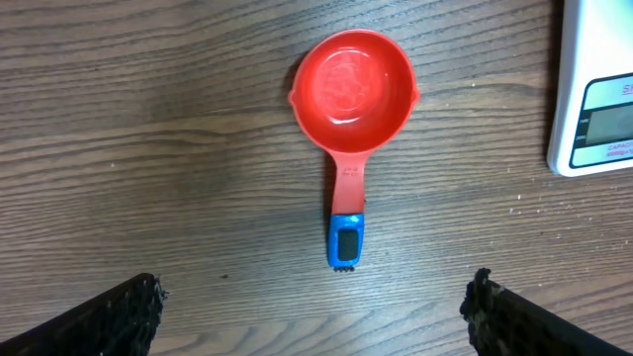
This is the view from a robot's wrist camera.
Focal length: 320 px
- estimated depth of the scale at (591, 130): 191 millimeters
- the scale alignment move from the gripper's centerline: 165 millimeters right / 14 millimeters up
